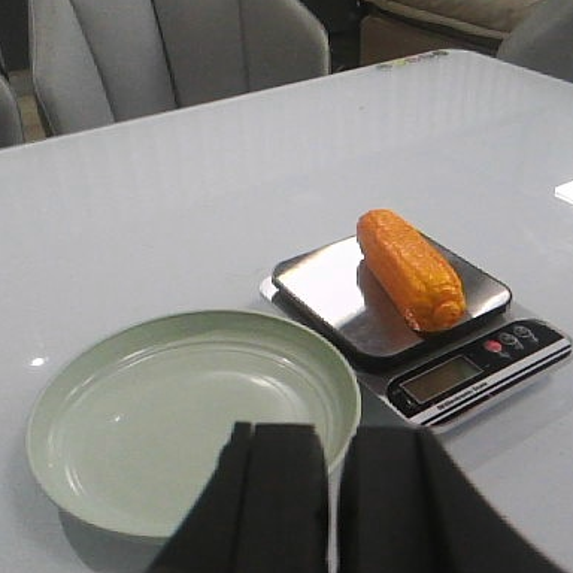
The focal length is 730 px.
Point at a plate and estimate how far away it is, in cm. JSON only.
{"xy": [132, 423], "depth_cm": 46.4}
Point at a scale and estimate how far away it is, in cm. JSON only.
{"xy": [449, 373], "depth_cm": 47.7}
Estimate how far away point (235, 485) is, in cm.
9.5
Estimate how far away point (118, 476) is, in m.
0.427
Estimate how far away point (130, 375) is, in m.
0.498
